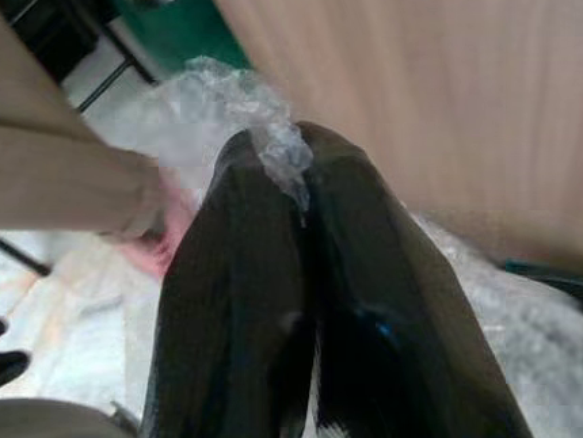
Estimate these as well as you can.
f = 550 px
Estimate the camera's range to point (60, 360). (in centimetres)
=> 101.1
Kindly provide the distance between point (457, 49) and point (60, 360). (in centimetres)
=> 91.6
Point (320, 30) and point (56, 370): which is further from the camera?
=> point (56, 370)
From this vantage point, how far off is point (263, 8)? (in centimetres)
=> 57.5
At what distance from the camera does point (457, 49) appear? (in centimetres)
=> 38.6
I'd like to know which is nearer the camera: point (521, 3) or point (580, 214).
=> point (521, 3)
